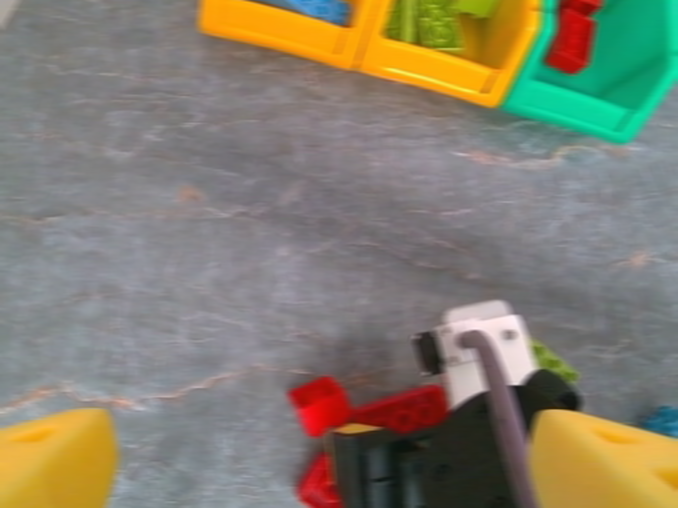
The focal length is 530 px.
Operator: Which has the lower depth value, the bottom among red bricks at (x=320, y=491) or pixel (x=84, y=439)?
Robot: pixel (x=84, y=439)
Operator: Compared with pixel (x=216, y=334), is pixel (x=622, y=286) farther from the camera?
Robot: Yes
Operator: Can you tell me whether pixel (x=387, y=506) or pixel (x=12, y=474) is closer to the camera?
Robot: pixel (x=12, y=474)
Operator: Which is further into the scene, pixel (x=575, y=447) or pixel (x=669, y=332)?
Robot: pixel (x=669, y=332)
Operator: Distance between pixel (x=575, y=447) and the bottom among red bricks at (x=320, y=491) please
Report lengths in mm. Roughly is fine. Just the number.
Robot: 291
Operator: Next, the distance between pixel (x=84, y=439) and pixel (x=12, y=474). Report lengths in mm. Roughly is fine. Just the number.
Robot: 16
